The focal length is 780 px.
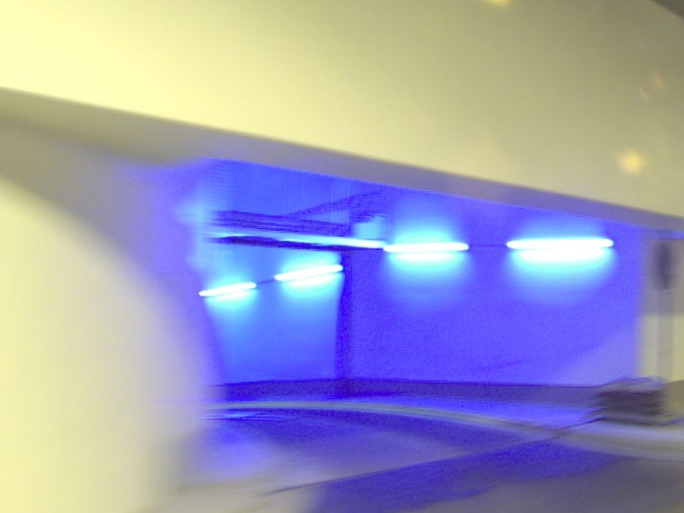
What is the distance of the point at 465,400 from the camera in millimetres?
12090

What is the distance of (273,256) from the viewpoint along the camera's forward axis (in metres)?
16.0

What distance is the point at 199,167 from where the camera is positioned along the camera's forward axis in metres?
6.67

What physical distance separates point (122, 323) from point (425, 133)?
2428 mm

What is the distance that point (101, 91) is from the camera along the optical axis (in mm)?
4091

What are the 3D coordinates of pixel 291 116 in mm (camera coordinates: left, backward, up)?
(300, -4842, 817)

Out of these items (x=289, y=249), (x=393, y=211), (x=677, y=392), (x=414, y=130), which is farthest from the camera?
(x=289, y=249)

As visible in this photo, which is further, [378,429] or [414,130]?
[378,429]

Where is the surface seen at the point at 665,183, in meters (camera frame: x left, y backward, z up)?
(-3.29, -7.76, 0.71)

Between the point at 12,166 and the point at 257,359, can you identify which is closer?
the point at 12,166

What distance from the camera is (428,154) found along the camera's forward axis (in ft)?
18.3

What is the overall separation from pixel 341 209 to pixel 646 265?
495cm

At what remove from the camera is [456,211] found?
12.8m

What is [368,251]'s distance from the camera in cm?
1414

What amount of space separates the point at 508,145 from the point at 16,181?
3561 millimetres

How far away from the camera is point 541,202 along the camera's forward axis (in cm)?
737

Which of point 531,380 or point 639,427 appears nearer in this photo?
point 639,427

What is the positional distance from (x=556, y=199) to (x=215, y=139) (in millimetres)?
3644

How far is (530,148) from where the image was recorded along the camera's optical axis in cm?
632

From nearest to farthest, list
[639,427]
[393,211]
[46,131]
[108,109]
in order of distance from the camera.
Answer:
[108,109]
[46,131]
[639,427]
[393,211]

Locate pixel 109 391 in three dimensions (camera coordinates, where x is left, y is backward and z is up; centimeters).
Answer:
(149, -509, -85)

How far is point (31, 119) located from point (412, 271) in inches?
372

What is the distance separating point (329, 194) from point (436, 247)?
1.99m
